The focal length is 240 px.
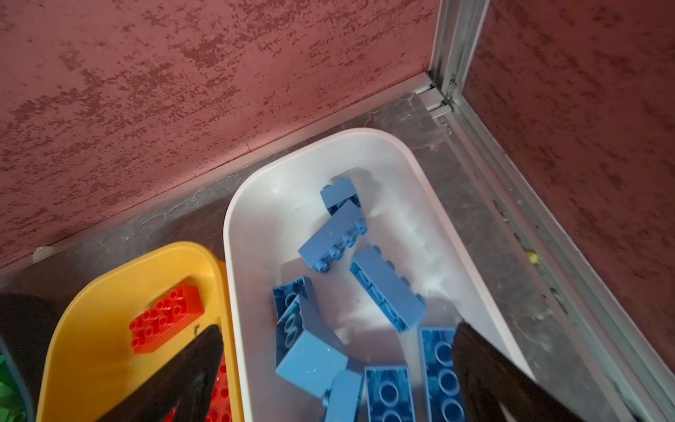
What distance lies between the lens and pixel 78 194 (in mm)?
296

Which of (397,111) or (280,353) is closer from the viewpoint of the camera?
(280,353)

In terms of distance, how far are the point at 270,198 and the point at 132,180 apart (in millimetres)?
215

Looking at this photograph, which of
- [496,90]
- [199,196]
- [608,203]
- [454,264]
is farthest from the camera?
[199,196]

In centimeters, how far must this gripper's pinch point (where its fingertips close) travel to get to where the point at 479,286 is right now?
10.0

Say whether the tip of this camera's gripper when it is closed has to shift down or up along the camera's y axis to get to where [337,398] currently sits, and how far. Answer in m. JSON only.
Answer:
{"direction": "down", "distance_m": 0.075}

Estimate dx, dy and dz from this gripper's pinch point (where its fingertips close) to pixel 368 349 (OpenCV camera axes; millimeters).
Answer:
(31, 63, 105)

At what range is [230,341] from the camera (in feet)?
0.54

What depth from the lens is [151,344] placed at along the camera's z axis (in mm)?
227

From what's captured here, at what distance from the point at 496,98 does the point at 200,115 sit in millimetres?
330

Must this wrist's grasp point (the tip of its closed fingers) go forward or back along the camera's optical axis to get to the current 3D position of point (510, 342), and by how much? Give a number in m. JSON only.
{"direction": "forward", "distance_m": 0.034}

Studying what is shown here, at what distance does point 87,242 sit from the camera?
31.8 centimetres

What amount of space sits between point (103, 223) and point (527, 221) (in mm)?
528

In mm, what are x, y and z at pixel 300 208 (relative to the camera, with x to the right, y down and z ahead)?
(-35, 4, 255)

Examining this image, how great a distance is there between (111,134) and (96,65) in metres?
0.07

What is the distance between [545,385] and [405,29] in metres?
0.32

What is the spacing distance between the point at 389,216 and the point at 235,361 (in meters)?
0.17

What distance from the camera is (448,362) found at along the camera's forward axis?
0.547ft

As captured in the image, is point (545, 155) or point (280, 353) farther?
point (545, 155)

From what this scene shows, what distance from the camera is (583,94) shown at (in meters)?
0.18

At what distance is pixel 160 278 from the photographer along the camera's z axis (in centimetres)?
23.4

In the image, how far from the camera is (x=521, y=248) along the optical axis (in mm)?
218

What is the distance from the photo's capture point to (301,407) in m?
0.19

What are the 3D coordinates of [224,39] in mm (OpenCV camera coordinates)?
(-96, -137, 209)

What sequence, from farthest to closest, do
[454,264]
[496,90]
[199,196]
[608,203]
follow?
1. [199,196]
2. [496,90]
3. [608,203]
4. [454,264]

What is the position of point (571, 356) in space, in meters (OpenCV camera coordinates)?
(0.169, 0.101, 0.168)
